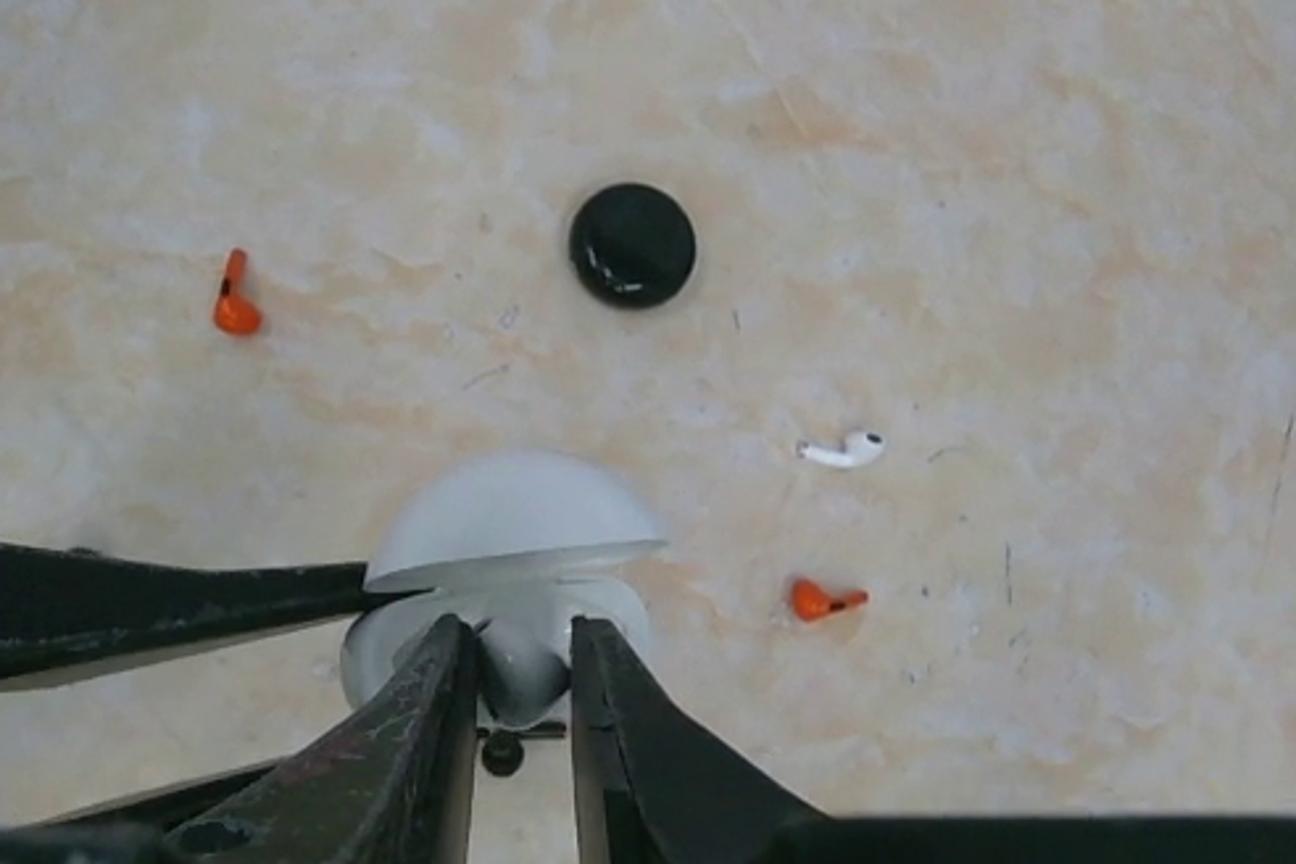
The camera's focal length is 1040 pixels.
Is the black puck at 630,243 farther from the camera than the table at 1031,64, or is it the other way around?
Answer:
table
How far are the red earbud at 820,601 and the white earbud at 846,451 from each other? Give it in cm. Just the number.
Answer:
6.3
Could you tell me the width of the black puck at 630,243? Give it in cm. Just the number.
Answer:
4.8
Estimate depth: the red earbud at 820,601. Give it in cm. Just the number.
Answer:
38.9
